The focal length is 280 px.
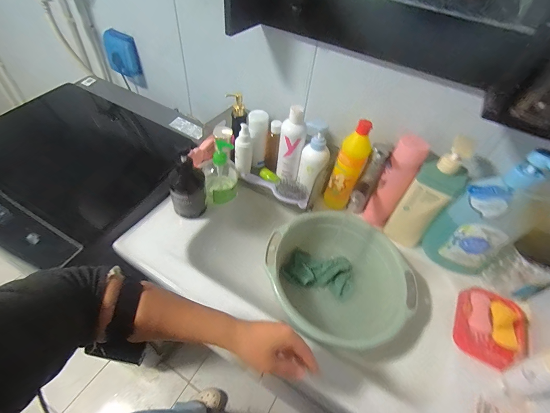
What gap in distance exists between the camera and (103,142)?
1.204 m

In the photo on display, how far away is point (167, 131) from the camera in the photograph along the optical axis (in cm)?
126.5

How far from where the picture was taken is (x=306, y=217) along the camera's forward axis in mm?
654

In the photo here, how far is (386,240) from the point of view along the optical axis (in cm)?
66.3

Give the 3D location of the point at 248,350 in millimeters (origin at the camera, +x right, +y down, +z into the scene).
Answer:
(-33, 178, 348)

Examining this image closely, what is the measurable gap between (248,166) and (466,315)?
56.2 centimetres

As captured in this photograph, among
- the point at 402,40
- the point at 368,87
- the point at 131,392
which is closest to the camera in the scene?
the point at 402,40

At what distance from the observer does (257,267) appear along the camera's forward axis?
74.0 centimetres

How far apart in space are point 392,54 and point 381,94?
0.365ft

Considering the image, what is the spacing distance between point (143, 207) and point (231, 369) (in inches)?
32.81

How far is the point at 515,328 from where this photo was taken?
1.707 feet

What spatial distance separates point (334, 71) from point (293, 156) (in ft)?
0.671

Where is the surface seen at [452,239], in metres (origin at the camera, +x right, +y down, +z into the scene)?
(0.352, 0.066, 0.557)

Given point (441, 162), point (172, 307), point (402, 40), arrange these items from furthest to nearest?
point (441, 162), point (402, 40), point (172, 307)

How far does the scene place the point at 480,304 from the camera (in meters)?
0.552

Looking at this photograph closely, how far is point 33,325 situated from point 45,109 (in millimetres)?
941

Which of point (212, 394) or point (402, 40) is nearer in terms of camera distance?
point (402, 40)

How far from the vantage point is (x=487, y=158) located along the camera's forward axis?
1.802ft

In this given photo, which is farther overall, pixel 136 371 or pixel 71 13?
pixel 136 371

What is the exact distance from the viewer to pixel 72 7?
2.912 feet

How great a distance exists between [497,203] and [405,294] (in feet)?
0.777

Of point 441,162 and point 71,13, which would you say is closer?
point 441,162

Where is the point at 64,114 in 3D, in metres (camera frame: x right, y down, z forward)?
(-0.748, -0.325, 0.998)
